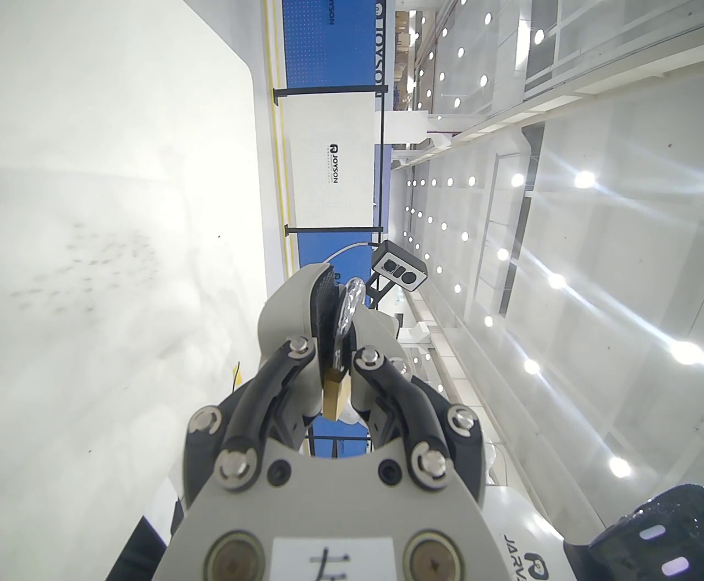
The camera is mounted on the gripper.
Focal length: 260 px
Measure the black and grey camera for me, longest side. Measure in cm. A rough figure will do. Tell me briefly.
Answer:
Tip to tip, the black and grey camera measures about 7 centimetres.
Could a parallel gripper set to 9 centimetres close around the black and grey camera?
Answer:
Yes
